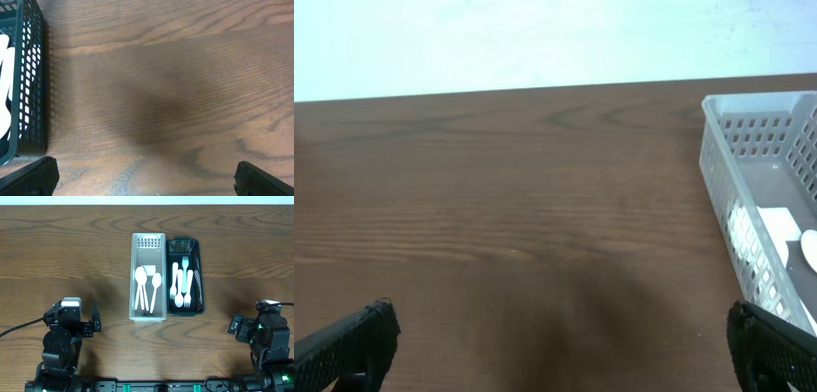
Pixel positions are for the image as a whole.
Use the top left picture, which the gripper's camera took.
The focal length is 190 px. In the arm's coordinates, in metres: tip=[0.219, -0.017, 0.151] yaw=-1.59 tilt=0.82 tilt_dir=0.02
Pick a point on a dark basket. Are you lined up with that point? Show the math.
Dark basket: pixel (30, 35)
Going straight down, the gripper lands at: (150, 179)
Error right in the picture ≈ -0.172 m
Error up in the picture ≈ 0.189 m
Picture right, in the arm's axes = (cos(yaw), sin(yaw)) = (cos(-1.59), sin(-1.59)) = (-0.019, -1.000)
Picture up, in the arm's axes = (-sin(yaw), cos(yaw)) = (1.000, -0.019)
Move = error right × picture right + error up × picture up = -0.172 × (-0.019, -1.000) + 0.189 × (1.000, -0.019) = (0.192, 0.168) m
Goal = tip + move = (0.219, -0.017) + (0.192, 0.168) = (0.411, 0.151) m
Distance to move = √(0.192² + 0.168²) = 0.255 m
Lined up (within 0.02 m)? 0.255 ≥ 0.02, so no
